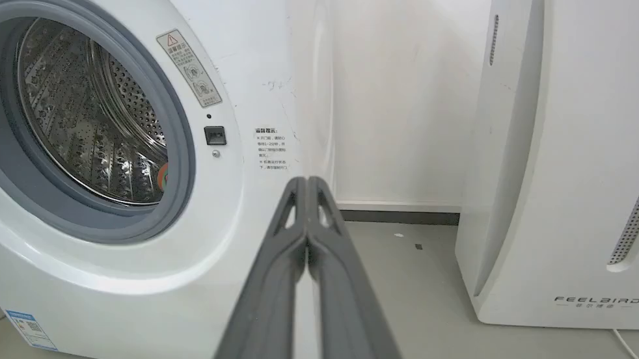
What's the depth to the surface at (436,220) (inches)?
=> I'd say 37.6 inches.
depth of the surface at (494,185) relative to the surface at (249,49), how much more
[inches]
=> The gap is 11.0 inches.
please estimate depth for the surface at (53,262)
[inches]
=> It's roughly 19.2 inches from the lens.
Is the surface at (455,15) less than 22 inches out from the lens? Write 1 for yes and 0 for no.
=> 0
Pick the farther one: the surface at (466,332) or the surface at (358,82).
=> That's the surface at (358,82).
